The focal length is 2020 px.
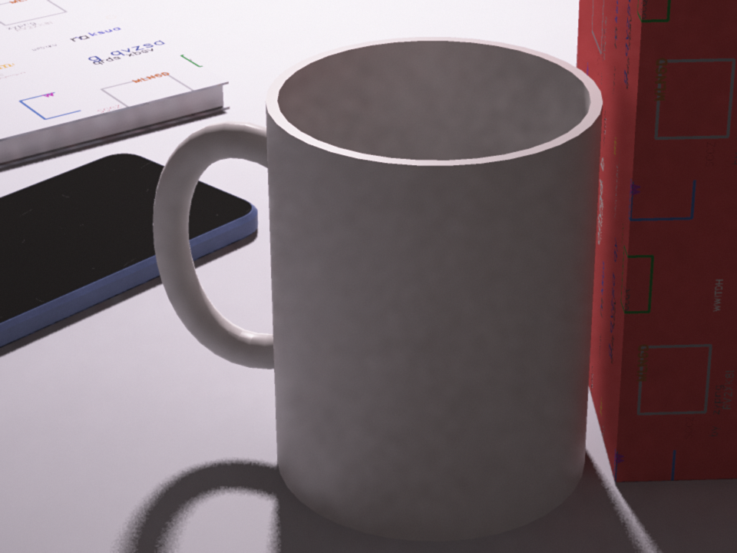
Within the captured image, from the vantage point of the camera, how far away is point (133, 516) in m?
0.54

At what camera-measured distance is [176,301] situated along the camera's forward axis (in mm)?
562

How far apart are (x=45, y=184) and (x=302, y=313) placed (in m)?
0.22

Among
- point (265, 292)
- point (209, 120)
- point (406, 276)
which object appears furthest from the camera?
point (209, 120)

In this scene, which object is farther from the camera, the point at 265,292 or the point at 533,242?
the point at 265,292

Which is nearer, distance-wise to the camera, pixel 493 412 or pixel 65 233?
pixel 493 412

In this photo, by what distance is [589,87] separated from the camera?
1.710 ft

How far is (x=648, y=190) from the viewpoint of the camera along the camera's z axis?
51.1 cm

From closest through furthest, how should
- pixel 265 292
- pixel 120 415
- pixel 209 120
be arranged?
pixel 120 415
pixel 265 292
pixel 209 120

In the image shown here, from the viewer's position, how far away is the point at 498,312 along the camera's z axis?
500 millimetres

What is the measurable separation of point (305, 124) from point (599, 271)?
0.310ft

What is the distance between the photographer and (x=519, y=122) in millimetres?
554

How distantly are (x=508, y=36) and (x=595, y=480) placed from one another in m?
0.34

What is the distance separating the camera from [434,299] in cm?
49.5

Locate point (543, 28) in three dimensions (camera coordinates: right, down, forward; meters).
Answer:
(0.075, -0.106, 0.865)

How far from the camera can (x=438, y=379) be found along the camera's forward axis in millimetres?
505

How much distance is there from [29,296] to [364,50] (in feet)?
0.49

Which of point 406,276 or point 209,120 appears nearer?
point 406,276

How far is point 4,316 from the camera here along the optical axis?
62.2 cm

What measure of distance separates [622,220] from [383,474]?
91 millimetres

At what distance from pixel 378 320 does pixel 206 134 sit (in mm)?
76

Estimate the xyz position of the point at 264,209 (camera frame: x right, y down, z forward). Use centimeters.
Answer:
(-3.6, -2.4, 70.7)

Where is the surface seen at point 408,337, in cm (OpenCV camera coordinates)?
(1.0, 1.5, 50.0)
